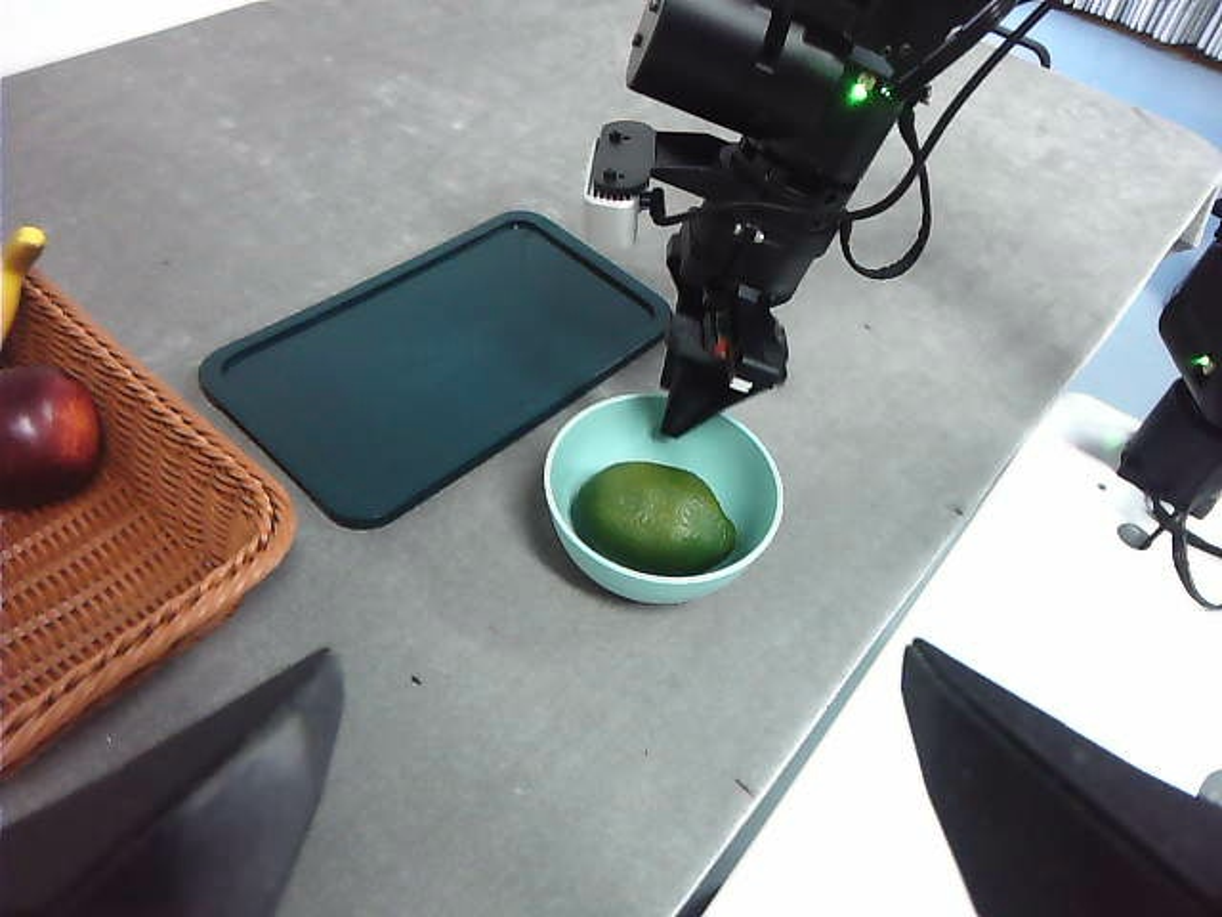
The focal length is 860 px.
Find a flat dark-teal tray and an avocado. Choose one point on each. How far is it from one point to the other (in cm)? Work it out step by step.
Flat dark-teal tray: at (384, 383), depth ≈ 52.4 cm
Avocado: at (653, 518), depth ≈ 43.3 cm
Offset across the image ≈ 17.7 cm
Depth offset = 52.4 - 43.3 = 9.1 cm
Straight-line distance = √(offset across the image² + depth offset²) = √(17.7² + 9.1²) = 19.9 cm
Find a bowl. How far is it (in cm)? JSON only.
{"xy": [749, 545], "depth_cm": 44.0}
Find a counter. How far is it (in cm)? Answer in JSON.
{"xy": [480, 747], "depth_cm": 39.3}
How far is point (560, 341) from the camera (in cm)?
56.5
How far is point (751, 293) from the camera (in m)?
0.446
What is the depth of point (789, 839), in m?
0.385
